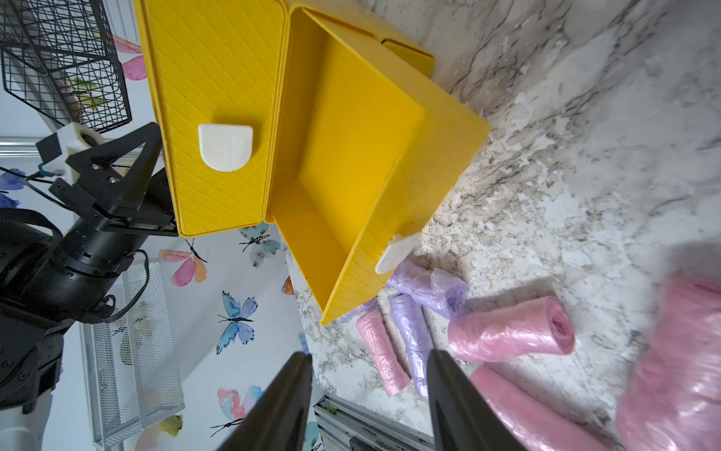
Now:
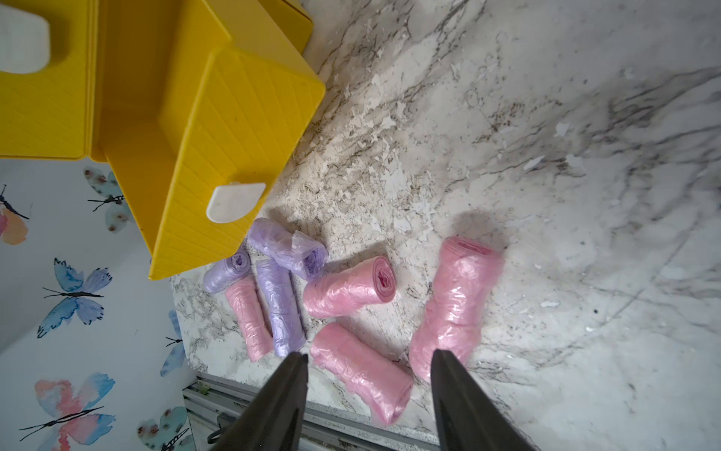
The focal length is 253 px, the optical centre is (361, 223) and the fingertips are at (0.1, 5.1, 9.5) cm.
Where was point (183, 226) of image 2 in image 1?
[352, 280]
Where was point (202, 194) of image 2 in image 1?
[372, 251]
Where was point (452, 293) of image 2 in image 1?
[703, 358]
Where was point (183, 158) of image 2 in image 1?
[367, 224]
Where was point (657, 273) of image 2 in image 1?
out of view
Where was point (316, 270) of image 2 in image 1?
[457, 308]
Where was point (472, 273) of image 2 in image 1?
out of view
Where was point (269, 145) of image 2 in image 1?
[430, 195]
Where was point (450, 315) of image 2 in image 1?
[698, 386]
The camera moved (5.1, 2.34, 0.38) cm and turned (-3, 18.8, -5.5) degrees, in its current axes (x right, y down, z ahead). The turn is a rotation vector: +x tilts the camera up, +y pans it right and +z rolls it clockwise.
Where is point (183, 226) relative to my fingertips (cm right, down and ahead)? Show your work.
In image 1: (352, 280)
Lens distortion: small
Corrected for the turn = (352, 280) rotated by (3, -18.8, 5.5) degrees = (260, 264)
Disparity in x = 260 - 183 = 77 px
Pixels from centre = 260 - 361 = -101 px
Depth = (focal length × move right - pixels from centre × move ahead) / disparity = (253 × 5.1 - (-101) × 0.38) / 77 = (1290.3 - (-38.38)) / 77 = 1328.68 / 77 = 17.3 cm
Right of the camera = (x - centre x) × depth / focal length = (183 - 361) × 17.3 / 253 = -12.2 cm
Down from the camera = (y - centre y) × depth / focal length = (226 - 223) × 17.3 / 253 = 0.2 cm
From the fingertips = (right, down, depth) - fingertips = (-12.2, 0.2, 17.3) - (0.1, 5.1, 9.5) = (-12.3, -4.9, 7.8) cm
Would the fingertips close on that exact spot? no
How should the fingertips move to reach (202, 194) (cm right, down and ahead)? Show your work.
In image 1: (372, 251)
Lens distortion: small
Corrected for the turn = (372, 251) rotated by (3, -18.8, 5.5) degrees = (285, 235)
Disparity in x = 285 - 202 = 83 px
Pixels from centre = 285 - 361 = -76 px
Depth = (focal length × move right - pixels from centre × move ahead) / disparity = (253 × 5.1 - (-76) × 0.38) / 83 = (1290.3 - (-28.88)) / 83 = 1319.18 / 83 = 15.9 cm
Right of the camera ≈ -10.1 cm
Down from the camera ≈ -1.7 cm
From the fingertips = (right, down, depth) - fingertips = (-10.1, -1.7, 15.9) - (0.1, 5.1, 9.5) = (-10.2, -6.8, 6.4) cm
Would the fingertips close on that exact spot? no
